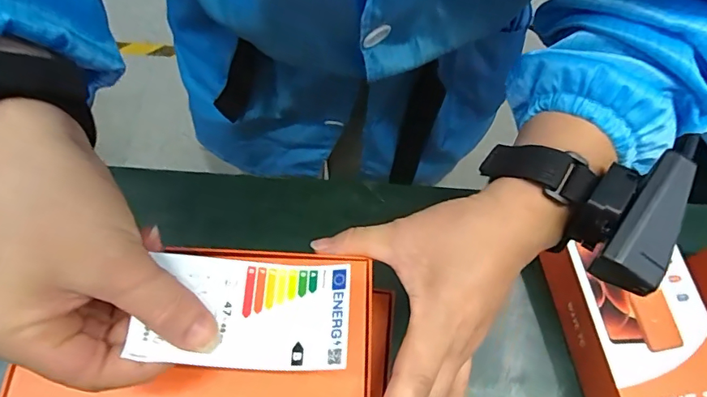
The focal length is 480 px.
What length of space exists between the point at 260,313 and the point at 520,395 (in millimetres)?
275

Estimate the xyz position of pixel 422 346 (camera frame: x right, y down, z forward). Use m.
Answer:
(0.032, 0.068, 0.220)

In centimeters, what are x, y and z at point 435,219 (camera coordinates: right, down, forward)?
(4.5, 1.1, 25.8)

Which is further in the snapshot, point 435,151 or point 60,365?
point 435,151

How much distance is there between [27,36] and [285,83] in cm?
26.4

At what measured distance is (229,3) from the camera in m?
0.305

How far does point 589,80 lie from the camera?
25.3 centimetres

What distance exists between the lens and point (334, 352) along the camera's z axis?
0.206 m

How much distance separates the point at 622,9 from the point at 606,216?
0.363 feet

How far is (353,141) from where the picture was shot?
0.555 metres

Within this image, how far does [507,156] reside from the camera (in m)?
0.267

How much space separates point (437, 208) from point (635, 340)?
8.55 inches

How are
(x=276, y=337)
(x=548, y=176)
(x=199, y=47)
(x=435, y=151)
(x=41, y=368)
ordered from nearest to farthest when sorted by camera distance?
(x=41, y=368) → (x=276, y=337) → (x=548, y=176) → (x=199, y=47) → (x=435, y=151)

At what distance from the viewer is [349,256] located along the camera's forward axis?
10.46 inches

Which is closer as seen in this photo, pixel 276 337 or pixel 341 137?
pixel 276 337

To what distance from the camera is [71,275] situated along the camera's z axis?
0.177m

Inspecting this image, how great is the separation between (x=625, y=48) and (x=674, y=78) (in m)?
0.029

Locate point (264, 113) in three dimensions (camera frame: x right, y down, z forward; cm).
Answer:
(-9.8, -9.5, 52.8)

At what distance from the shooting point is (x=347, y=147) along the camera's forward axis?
1.863 feet

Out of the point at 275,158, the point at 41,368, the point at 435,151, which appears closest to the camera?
the point at 41,368

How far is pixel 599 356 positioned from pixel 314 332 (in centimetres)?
25.7

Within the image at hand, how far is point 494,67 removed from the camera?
1.519 feet
